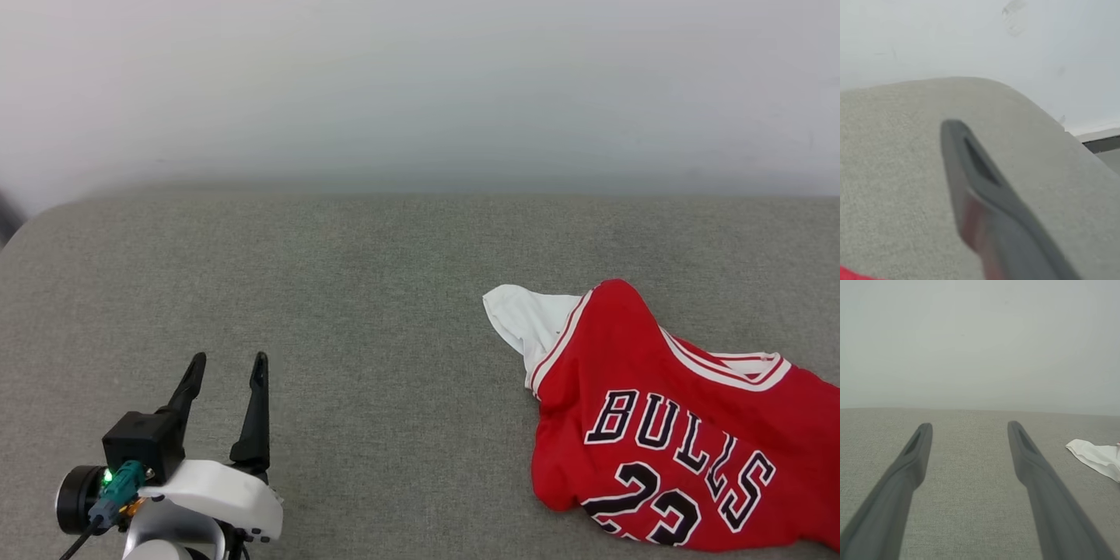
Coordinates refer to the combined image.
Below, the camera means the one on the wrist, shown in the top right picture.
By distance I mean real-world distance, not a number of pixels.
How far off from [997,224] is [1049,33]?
698 mm

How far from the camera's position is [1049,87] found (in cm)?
81.3

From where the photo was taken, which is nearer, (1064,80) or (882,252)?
(882,252)

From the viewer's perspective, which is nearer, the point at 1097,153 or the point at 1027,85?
the point at 1027,85

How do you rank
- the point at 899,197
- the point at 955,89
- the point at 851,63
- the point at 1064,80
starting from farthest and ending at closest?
the point at 1064,80 → the point at 851,63 → the point at 955,89 → the point at 899,197

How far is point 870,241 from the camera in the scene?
0.279 meters

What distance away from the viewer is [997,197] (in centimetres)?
8.6

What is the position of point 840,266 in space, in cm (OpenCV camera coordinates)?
(-8.9, 8.4, 24.8)

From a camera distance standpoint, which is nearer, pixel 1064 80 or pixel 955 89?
pixel 955 89

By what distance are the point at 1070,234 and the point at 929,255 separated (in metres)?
0.109

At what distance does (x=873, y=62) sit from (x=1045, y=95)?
1.171 feet

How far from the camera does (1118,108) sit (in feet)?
3.079

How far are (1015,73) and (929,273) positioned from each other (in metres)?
0.536

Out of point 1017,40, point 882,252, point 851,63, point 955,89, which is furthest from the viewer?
point 1017,40

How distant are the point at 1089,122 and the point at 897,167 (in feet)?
2.129

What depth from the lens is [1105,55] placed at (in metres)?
0.829

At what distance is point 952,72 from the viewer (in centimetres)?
69.2

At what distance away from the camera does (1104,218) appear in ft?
1.146

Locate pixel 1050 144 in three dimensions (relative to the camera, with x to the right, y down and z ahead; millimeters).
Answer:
(65, 3, 420)

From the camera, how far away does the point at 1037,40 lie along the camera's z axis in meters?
0.733

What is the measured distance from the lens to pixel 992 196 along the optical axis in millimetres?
86

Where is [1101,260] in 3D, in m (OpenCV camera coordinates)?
(0.081, 0.083, 0.314)

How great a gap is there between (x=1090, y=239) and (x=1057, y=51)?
1.650 ft
